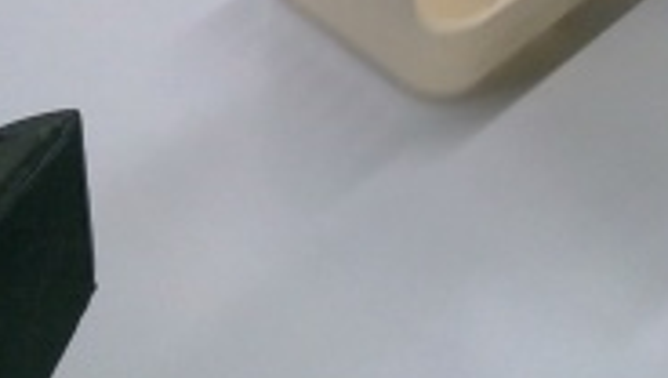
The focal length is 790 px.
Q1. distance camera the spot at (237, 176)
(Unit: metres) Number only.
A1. 0.322

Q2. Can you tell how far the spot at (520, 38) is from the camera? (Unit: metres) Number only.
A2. 0.334

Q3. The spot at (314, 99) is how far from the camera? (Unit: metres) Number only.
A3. 0.343

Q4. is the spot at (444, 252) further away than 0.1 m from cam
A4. yes

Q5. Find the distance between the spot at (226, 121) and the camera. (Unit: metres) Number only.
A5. 0.339

